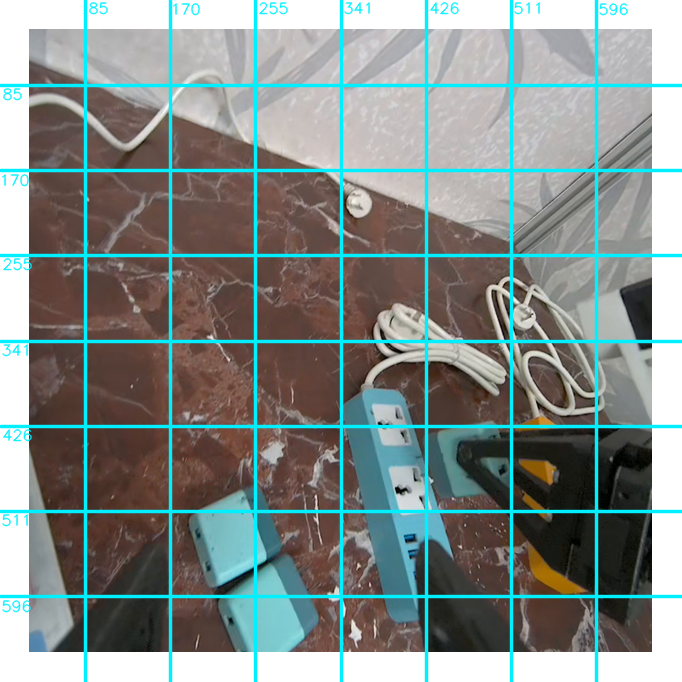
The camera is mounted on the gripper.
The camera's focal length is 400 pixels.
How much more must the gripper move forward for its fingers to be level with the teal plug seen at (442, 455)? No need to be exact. 150 mm from the fingertips.
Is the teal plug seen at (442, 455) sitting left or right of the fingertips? Should be right.
